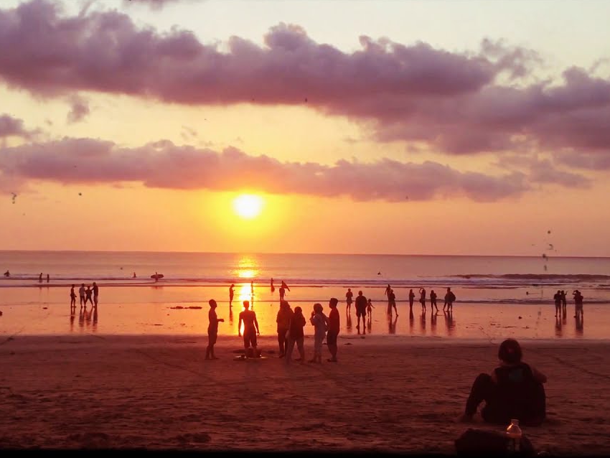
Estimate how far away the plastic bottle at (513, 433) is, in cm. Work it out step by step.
Edges: (511, 419), (517, 452)
Real size ≈ 32.4 cm
Size in pixels = √((517 − 511)² + (452 − 419)²) = 34 px
Focal length ≈ 680 px
Depth = focal length × real size / size in pixels = 680 × 32.4 / 34 = 648.0 cm
